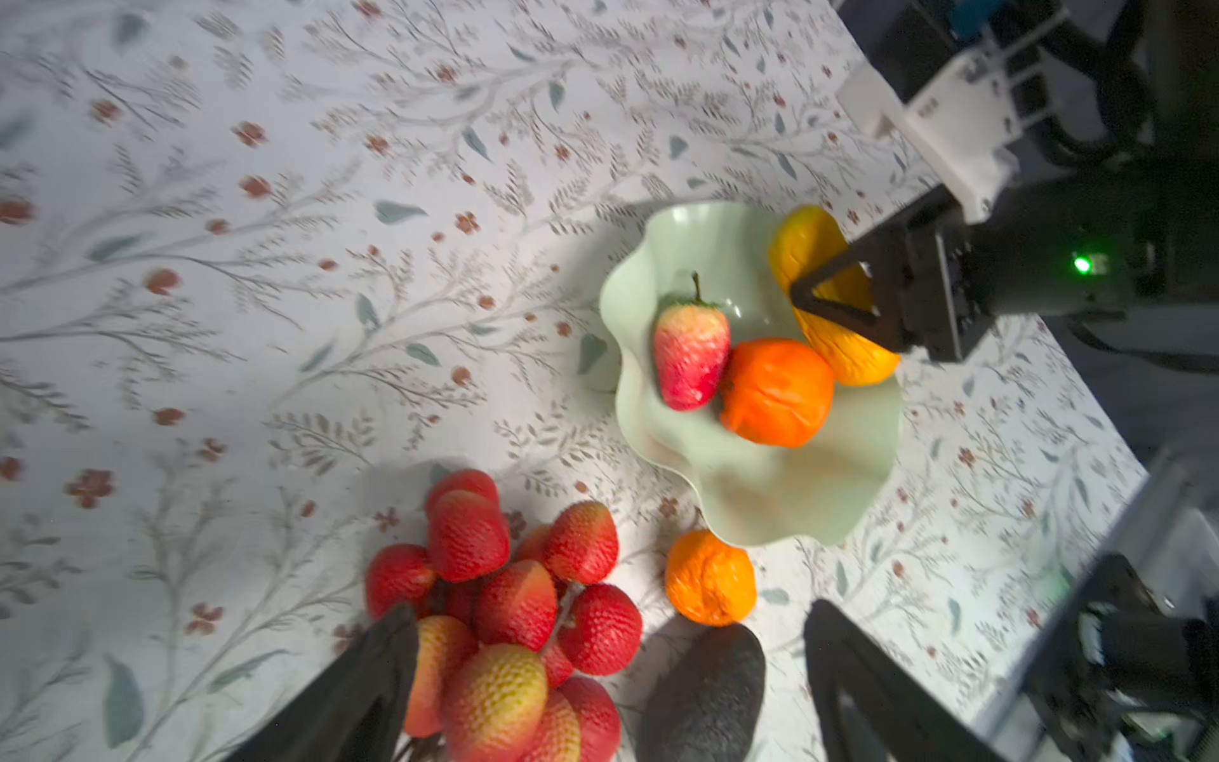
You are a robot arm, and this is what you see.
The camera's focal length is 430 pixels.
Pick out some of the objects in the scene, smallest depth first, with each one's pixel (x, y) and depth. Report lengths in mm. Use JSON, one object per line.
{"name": "red strawberry", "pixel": [519, 605], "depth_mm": 182}
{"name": "red strawberry", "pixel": [468, 539], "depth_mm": 187}
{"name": "red strawberry", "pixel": [602, 633], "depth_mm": 190}
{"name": "red strawberry", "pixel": [582, 545], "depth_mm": 197}
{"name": "red strawberry", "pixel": [402, 573], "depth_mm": 199}
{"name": "red strawberry", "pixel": [599, 719], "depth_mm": 201}
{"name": "red strawberry", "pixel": [461, 599], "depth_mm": 203}
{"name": "red strawberry", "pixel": [559, 669], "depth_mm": 209}
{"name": "dark green avocado", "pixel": [706, 708], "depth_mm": 214}
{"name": "red strawberry", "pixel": [531, 547], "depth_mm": 223}
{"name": "red strawberry", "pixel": [476, 481], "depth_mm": 228}
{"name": "small orange fruit", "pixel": [709, 581], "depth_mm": 237}
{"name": "small orange fruit", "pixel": [775, 392], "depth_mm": 265}
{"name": "red strawberry", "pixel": [692, 342], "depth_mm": 280}
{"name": "light green bowl", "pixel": [750, 494], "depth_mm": 281}

